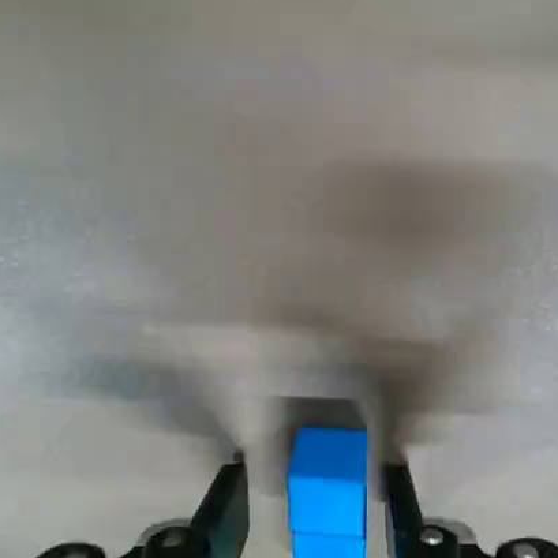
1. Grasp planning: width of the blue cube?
0.7 inches
